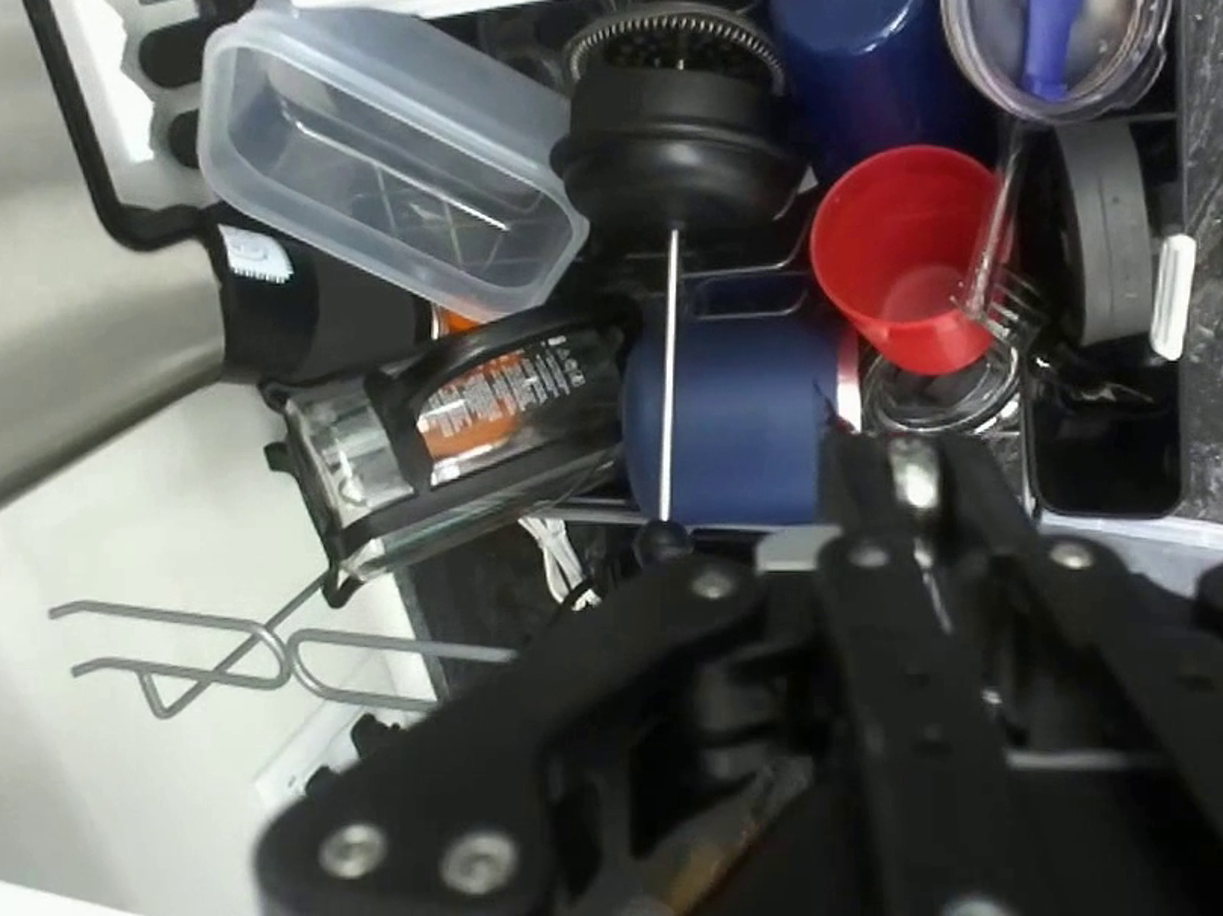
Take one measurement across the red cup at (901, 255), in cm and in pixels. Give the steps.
True size ≈ 8.8 cm
Edge pixels: (898, 367), (905, 148)
Size in the image = √((905 − 898)² + (367 − 148)²) = 219 px
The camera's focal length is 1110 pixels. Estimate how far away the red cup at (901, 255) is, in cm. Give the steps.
Depth = focal length × true size / size in the image = 1110 × 8.8 / 219 = 44.6 cm
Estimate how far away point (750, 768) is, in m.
0.123
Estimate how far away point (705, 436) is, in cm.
47.3
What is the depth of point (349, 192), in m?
0.613
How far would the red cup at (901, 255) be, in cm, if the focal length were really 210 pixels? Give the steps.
Depth = focal length × true size / size in the image = 210 × 8.8 / 219 = 8.4 cm
